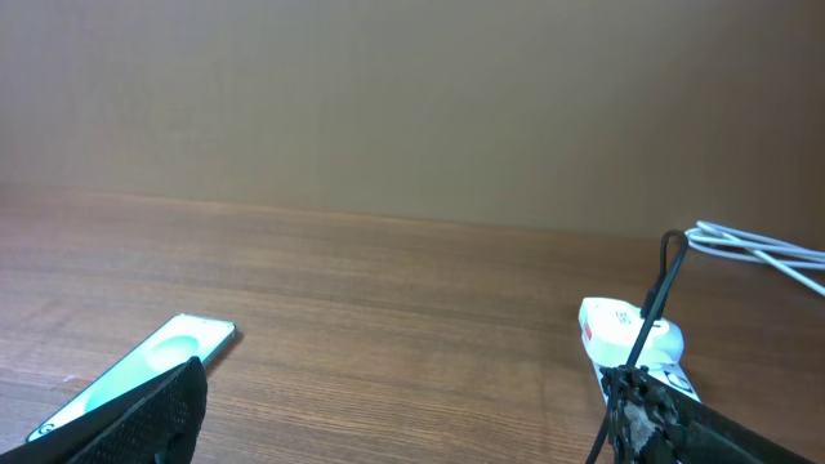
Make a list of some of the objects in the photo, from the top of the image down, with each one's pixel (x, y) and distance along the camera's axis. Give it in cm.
1. white cable: [707, 235], 59.2 cm
2. white plug adapter: [610, 328], 32.9 cm

